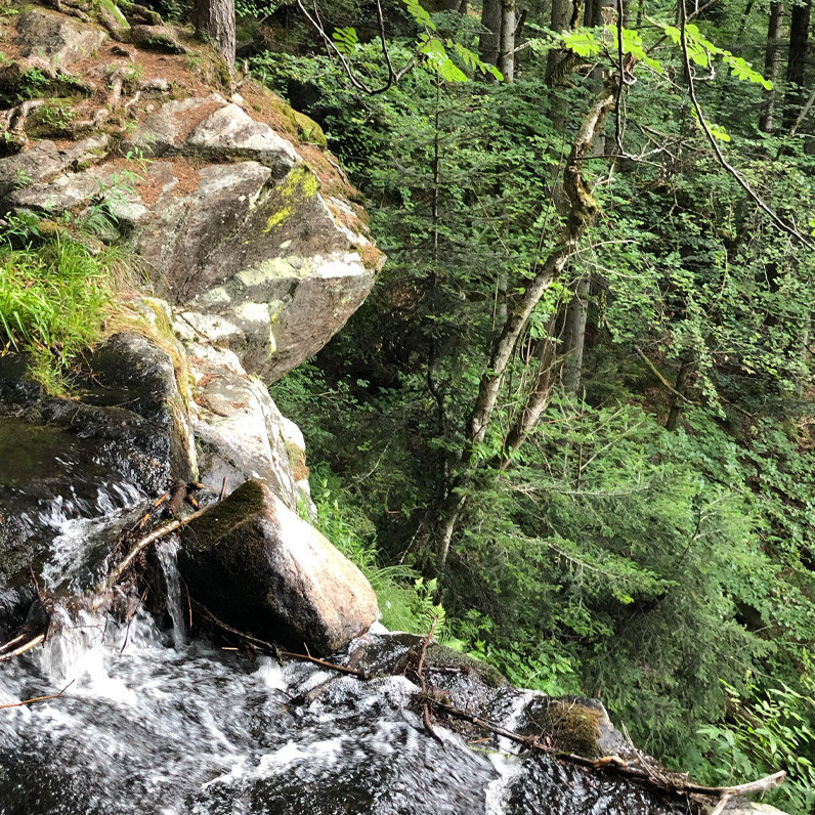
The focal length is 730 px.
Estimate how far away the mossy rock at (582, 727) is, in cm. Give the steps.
Edge pixels: (528, 721), (616, 729)
Real size ≈ 38.2 cm
Apparent size = sqrt((616 - 528)^2 + (729 - 721)^2) = 88 px
Depth = focal length * real size / apparent size = 730 * 38.2 / 88 = 316.9 cm
